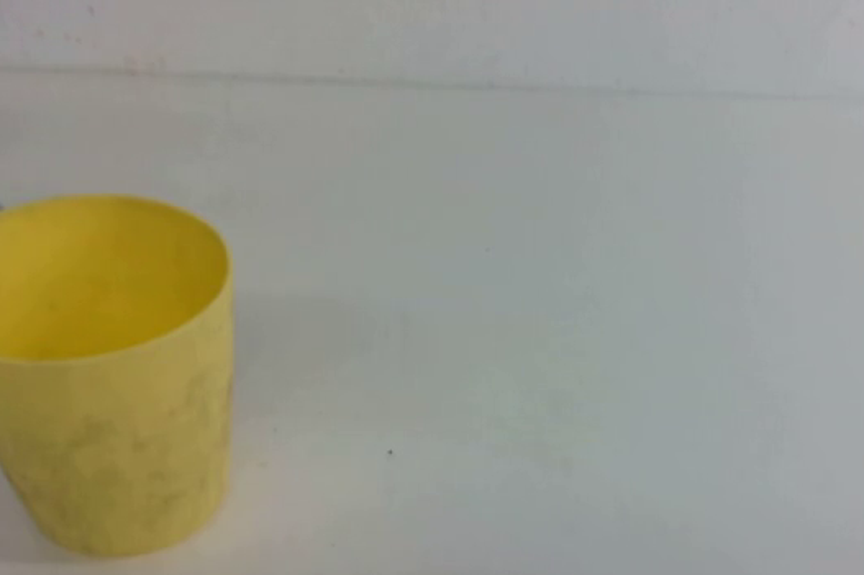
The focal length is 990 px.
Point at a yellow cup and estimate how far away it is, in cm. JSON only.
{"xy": [104, 371], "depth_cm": 23.6}
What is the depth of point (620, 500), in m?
0.331
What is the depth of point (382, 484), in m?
0.328
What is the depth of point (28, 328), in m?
0.290
